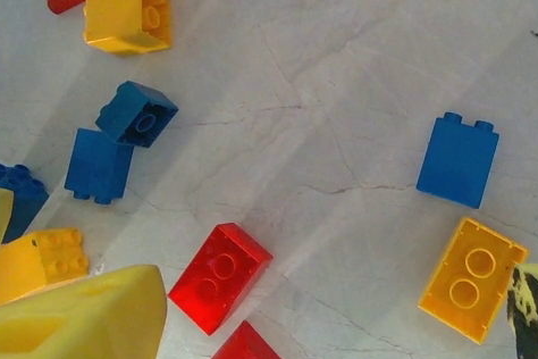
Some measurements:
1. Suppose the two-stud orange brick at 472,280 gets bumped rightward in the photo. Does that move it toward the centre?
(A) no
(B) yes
(A)
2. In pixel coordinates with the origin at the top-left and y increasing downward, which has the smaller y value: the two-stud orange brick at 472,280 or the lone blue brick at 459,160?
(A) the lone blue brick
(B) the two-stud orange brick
(A)
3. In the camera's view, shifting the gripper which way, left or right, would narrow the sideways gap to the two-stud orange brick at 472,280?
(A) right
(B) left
(A)
